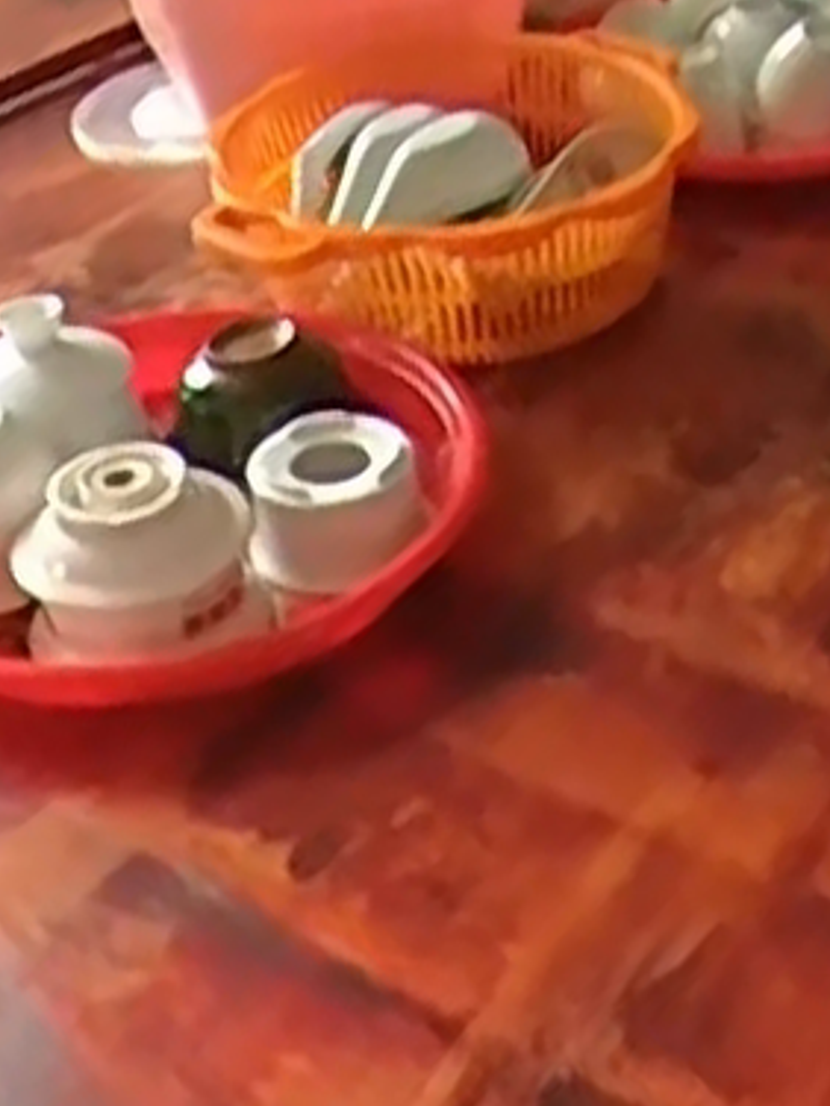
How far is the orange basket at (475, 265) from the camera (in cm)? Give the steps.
Edges: (193, 221), (671, 221)
Real size ≈ 22.1 cm
Apparent size = 671 - 193 = 478 px
Focal length ≈ 1990 px
Distance from the camera = focal length × real size / apparent size = 1990 × 22.1 / 478 = 92.0 cm
